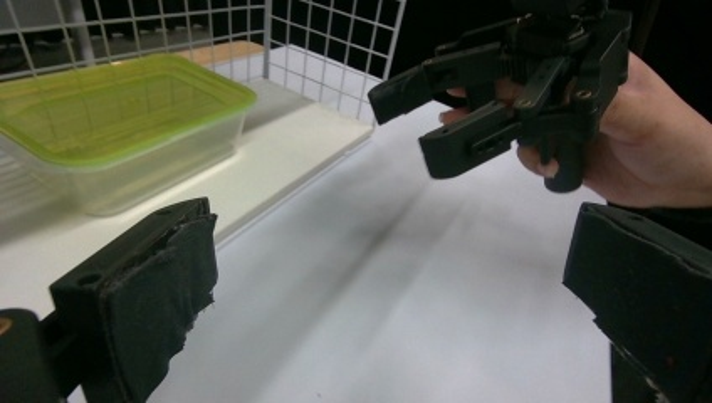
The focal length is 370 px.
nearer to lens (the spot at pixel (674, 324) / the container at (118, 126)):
the spot at pixel (674, 324)
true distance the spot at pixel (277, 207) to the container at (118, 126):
15.2 centimetres
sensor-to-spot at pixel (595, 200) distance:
40.0 centimetres
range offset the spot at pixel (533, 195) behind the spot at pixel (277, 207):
9.3 centimetres
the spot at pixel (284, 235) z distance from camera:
26.8 centimetres
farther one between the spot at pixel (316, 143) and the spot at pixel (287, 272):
the spot at pixel (316, 143)
